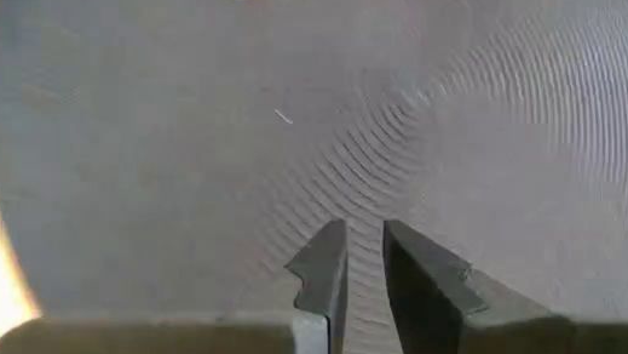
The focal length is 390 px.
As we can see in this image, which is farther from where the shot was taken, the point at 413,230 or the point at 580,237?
the point at 580,237

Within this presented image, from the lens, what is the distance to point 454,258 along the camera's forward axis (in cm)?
7.8

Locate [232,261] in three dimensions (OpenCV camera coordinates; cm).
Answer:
(-3.4, 3.6, 17.0)

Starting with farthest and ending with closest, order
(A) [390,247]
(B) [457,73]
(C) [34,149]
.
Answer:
1. (B) [457,73]
2. (C) [34,149]
3. (A) [390,247]

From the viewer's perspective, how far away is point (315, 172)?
181 millimetres

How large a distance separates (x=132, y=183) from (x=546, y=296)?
0.21 m

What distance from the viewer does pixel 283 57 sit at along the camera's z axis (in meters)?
0.18

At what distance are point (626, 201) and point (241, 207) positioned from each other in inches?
8.80

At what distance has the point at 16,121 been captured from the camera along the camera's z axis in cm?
15.3

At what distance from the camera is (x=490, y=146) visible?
0.670 feet

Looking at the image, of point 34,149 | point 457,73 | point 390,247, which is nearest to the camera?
point 390,247

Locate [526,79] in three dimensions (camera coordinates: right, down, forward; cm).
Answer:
(11.9, -5.4, 21.1)

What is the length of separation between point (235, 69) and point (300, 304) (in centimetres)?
13.6

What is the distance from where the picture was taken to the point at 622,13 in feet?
0.76

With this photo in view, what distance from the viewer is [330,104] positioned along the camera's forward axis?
0.18m

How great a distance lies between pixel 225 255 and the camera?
0.17 m

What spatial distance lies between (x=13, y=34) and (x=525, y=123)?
240 millimetres

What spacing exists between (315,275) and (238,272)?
106 mm

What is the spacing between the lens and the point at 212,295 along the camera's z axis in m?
0.17

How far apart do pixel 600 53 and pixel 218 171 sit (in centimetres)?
23.2

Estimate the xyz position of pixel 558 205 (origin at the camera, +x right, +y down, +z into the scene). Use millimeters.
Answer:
(137, 16, 211)

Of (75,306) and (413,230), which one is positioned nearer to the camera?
(413,230)
